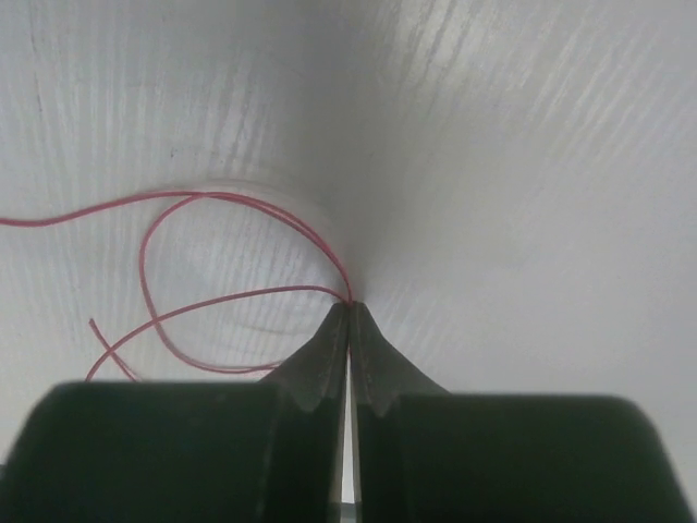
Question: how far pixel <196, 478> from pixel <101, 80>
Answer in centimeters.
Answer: 11.3

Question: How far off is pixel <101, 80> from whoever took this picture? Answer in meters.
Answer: 0.107

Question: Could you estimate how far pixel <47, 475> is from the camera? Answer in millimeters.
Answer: 30

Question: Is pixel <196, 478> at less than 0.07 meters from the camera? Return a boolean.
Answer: True

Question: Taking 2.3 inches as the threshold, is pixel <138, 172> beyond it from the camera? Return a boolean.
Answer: True

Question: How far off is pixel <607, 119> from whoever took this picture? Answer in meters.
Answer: 0.118

